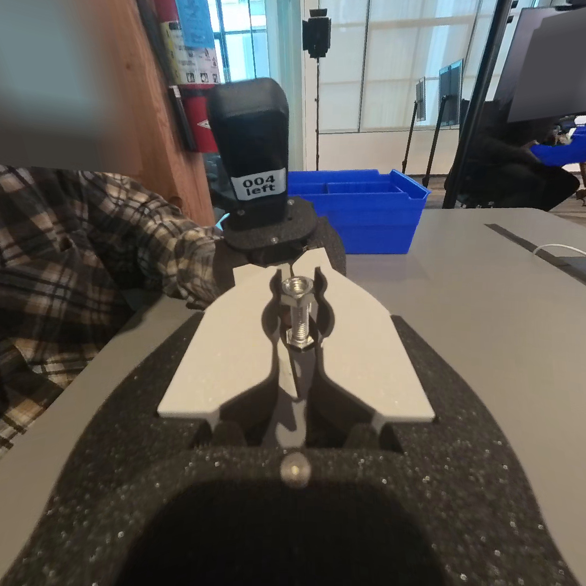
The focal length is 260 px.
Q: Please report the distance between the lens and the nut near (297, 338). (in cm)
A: 14.5 cm
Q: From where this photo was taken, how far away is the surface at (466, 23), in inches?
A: 145.5 in
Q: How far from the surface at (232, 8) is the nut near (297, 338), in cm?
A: 546.0 cm
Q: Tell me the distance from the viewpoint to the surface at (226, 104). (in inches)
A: 5.4 in
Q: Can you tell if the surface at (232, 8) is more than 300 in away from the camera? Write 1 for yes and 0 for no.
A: 0
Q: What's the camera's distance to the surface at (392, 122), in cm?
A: 440.0 cm
